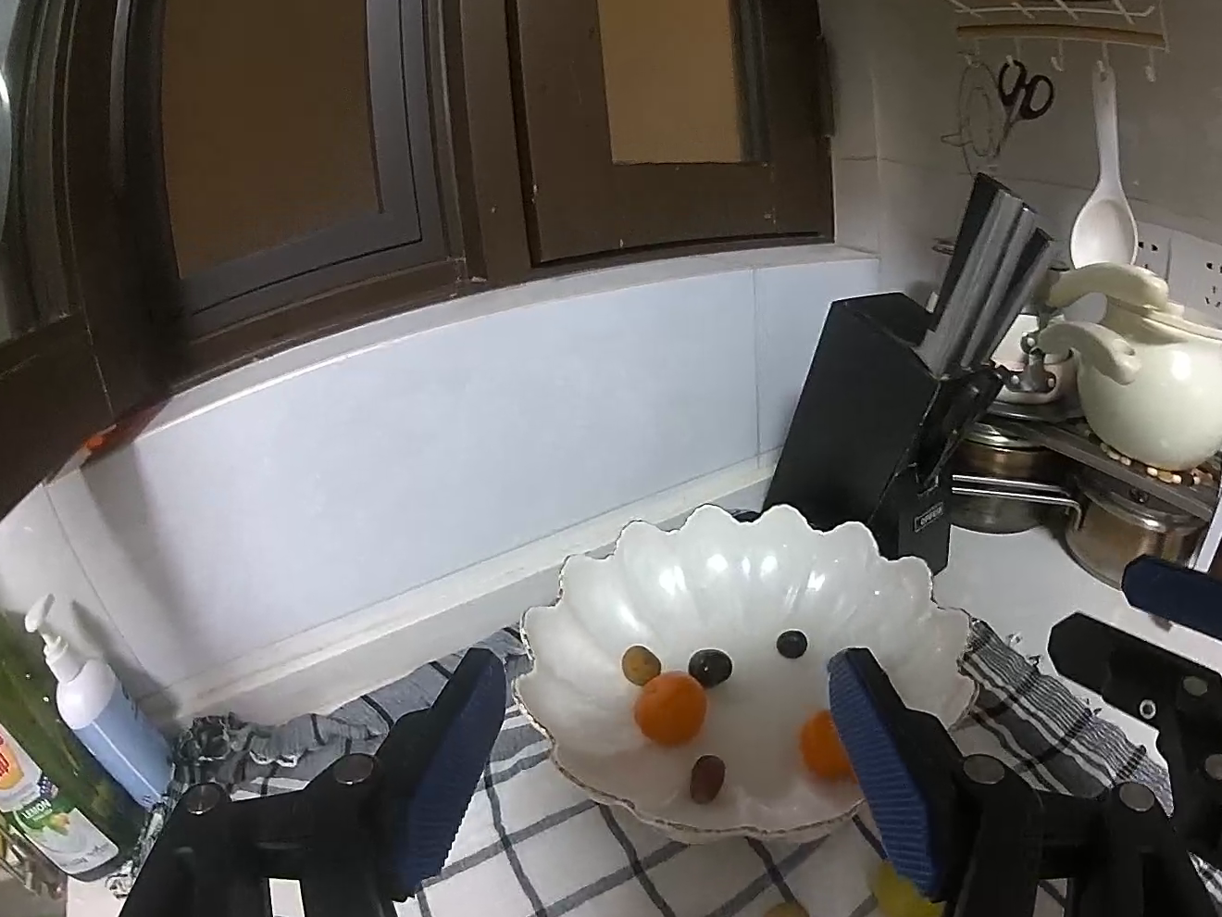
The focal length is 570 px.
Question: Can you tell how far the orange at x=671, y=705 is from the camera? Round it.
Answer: 13 inches

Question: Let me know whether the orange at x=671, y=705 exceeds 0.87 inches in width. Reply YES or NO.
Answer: YES

